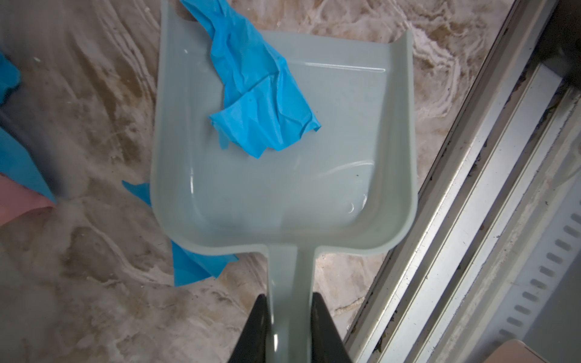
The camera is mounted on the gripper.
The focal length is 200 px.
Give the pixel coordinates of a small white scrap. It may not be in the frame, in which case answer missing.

missing

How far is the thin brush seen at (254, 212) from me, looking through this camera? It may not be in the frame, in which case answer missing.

missing

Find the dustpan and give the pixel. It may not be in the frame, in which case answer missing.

(283, 194)

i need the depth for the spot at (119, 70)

11.1 cm

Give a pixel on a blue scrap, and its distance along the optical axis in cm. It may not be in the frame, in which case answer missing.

(261, 103), 10.1 cm

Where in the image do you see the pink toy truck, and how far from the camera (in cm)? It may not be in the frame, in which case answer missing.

missing

